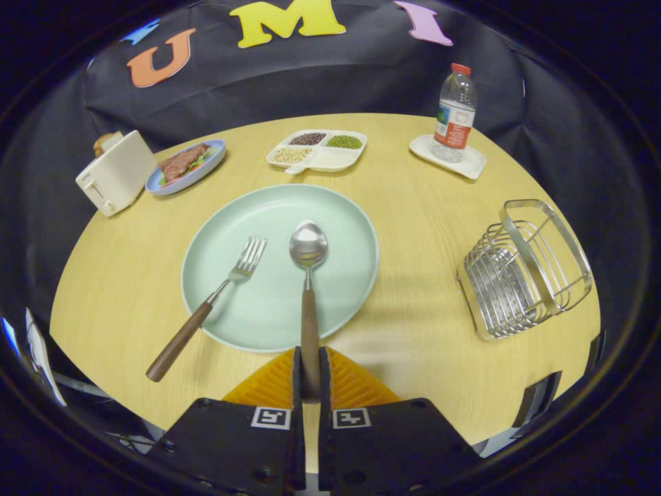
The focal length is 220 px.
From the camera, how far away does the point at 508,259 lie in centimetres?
18.2

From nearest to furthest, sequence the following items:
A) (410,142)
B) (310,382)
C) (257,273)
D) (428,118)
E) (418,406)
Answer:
(418,406) → (310,382) → (257,273) → (410,142) → (428,118)

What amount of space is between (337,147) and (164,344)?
421mm

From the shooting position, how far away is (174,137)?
57.8 cm

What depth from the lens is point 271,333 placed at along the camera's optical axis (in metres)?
0.17

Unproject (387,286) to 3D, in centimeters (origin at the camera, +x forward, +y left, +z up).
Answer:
(20.0, -5.4, -4.1)

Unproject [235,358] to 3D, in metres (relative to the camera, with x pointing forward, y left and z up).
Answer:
(0.161, 0.083, -0.113)

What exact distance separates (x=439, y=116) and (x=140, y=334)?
0.56 m

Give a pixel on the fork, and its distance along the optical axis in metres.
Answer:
(210, 306), 0.165 metres

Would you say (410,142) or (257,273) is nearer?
(257,273)

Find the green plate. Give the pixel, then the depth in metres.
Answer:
[348,227], 0.231 metres

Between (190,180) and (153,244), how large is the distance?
0.495 feet

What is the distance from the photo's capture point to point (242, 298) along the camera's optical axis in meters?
0.20

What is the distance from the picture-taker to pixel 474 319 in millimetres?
168

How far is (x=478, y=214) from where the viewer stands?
247 mm

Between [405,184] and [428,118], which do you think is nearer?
[405,184]

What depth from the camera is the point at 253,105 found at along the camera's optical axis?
0.56 metres

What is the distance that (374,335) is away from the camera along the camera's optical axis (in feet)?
0.56

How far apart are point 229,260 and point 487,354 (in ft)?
0.94

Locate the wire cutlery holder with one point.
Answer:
(523, 269)
